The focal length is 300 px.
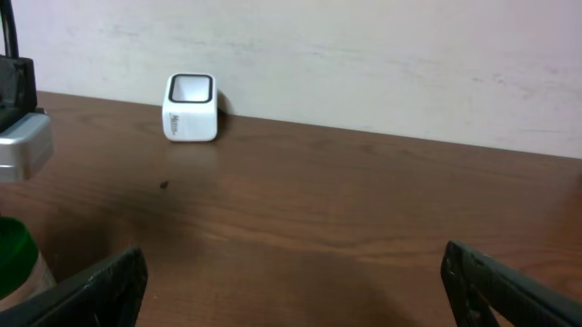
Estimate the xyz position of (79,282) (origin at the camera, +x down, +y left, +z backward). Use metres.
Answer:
(0.029, 0.050, -0.070)

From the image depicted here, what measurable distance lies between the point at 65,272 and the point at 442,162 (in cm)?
55.4

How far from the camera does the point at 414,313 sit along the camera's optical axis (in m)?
0.268

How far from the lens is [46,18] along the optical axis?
22.33 inches

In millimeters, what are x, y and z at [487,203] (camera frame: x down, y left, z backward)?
(61, -291, -426)

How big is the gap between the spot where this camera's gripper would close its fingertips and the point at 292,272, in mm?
214

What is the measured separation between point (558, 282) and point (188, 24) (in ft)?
2.106

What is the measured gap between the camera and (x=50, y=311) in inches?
2.36

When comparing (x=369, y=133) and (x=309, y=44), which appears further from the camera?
(x=369, y=133)

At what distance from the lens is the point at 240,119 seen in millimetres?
604

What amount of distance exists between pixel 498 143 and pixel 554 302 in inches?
24.41

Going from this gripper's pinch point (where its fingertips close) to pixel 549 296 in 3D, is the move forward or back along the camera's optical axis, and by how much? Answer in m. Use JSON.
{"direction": "back", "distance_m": 0.034}

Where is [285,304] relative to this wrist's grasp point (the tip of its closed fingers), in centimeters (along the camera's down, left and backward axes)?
(9.4, 0.3, -17.0)

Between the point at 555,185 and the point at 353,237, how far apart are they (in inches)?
15.64

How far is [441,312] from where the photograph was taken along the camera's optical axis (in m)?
0.270

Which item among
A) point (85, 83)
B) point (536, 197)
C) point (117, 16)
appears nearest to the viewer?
point (536, 197)

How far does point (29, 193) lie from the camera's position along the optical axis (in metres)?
0.359

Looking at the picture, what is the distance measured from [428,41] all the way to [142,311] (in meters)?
0.543

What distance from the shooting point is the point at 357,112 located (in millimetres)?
572

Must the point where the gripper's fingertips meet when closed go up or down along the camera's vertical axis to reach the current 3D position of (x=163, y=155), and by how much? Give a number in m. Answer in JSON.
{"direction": "up", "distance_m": 0.045}

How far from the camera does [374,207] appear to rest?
0.398 metres

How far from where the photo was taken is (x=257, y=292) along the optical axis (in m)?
0.272

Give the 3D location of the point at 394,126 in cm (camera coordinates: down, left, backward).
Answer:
(-7.0, -20.7, -57.7)

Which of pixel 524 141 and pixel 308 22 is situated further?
pixel 524 141

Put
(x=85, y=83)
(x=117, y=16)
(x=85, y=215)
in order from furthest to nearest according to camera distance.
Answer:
(x=85, y=83) → (x=117, y=16) → (x=85, y=215)

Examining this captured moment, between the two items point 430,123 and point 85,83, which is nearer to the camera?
point 430,123

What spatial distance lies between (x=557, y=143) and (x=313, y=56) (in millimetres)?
486
